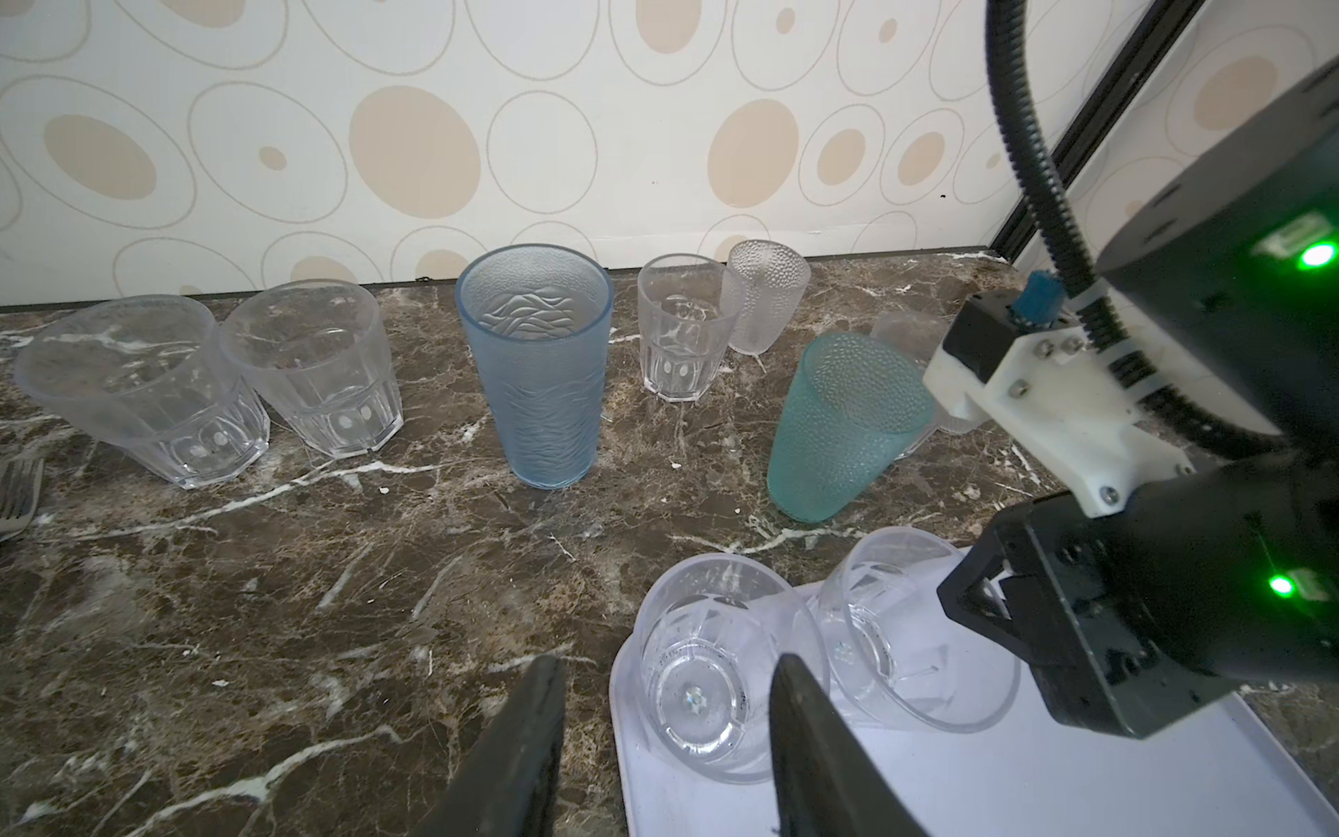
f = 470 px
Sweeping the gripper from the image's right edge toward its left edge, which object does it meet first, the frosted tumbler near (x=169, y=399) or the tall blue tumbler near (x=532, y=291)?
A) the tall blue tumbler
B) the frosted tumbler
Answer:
A
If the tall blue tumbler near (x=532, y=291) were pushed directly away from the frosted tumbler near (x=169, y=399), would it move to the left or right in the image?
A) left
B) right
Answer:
B
